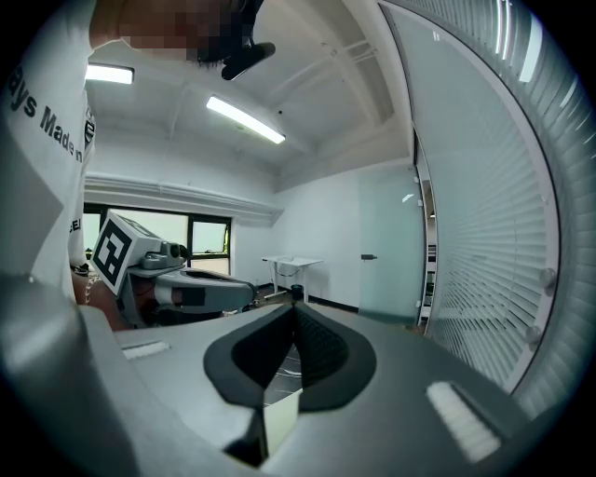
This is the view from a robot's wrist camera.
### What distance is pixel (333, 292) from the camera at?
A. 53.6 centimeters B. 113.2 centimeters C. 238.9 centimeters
C

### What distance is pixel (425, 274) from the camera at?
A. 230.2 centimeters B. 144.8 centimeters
B

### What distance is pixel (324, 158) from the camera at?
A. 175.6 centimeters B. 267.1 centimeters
B

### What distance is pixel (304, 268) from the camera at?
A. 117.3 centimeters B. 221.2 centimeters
B

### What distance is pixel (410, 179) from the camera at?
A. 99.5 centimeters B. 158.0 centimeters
B

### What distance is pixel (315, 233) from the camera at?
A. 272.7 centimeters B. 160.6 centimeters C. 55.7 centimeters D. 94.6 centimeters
A

